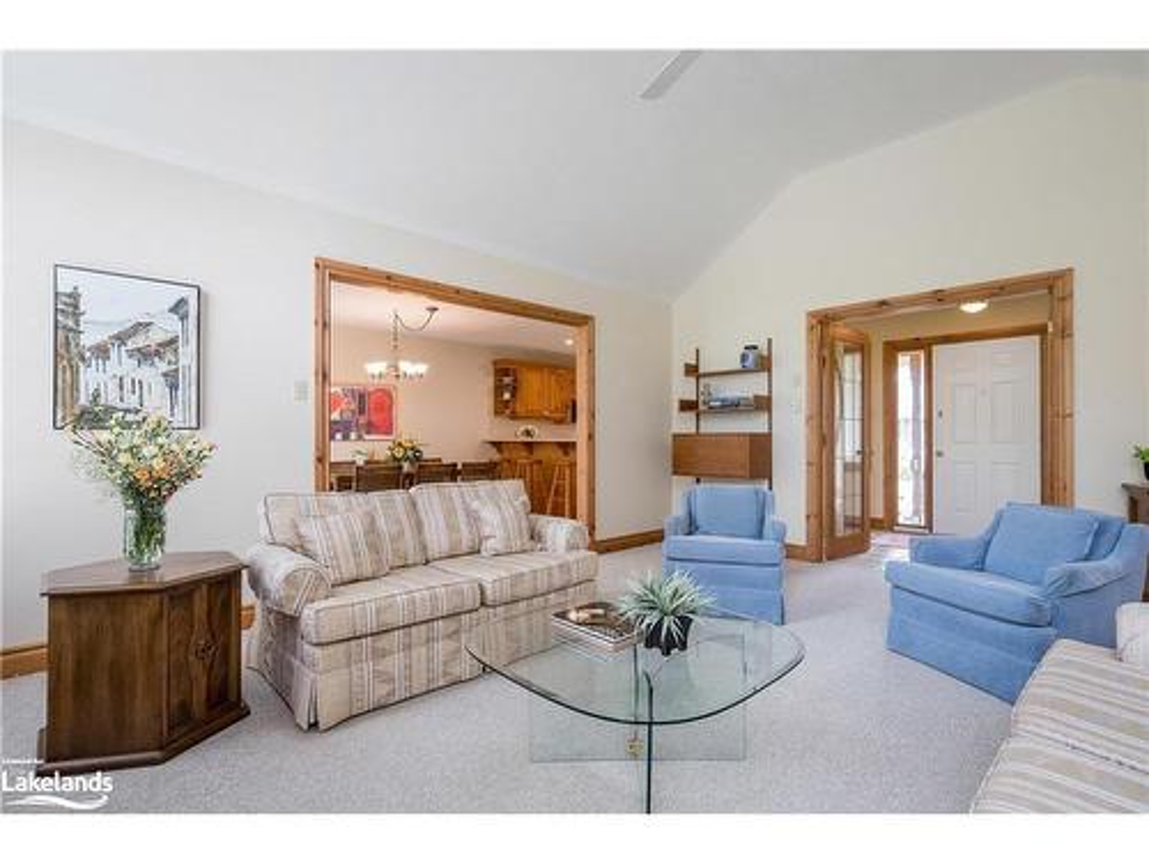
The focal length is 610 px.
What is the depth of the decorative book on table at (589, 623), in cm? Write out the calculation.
Edge pixels: (554, 627), (633, 627)
Actual span ≈ 29.9 cm
Apparent span = 633 - 554 = 79 px
Distance = focal length · actual span / apparent span = 610 · 29.9 / 79 = 230.9 cm
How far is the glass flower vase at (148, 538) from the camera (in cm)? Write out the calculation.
Edge pixels: (145, 503), (145, 572)
Actual span ≈ 25.7 cm
Apparent span = 572 - 503 = 69 px
Distance = focal length · actual span / apparent span = 610 · 25.7 / 69 = 227.2 cm
